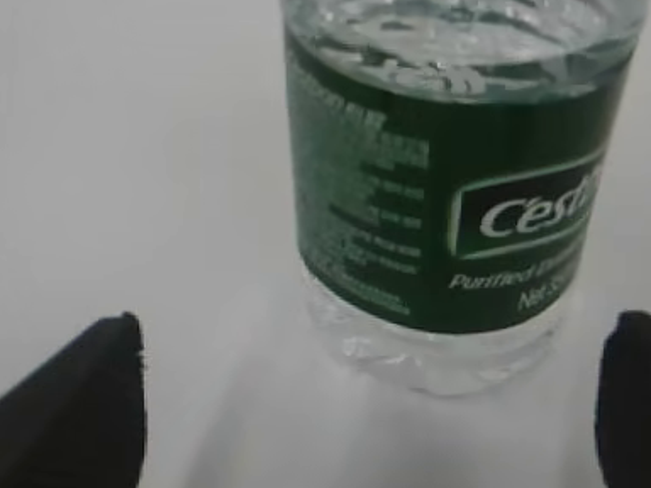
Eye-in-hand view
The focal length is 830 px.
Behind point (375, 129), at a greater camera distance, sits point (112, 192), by 9.9 centimetres.
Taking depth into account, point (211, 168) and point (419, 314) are 9.8 centimetres apart.
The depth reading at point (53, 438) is 9.3 centimetres.
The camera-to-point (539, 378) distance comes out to 17.9 centimetres.
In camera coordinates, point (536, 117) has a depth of 12.0 centimetres.
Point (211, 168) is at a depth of 23.0 centimetres.
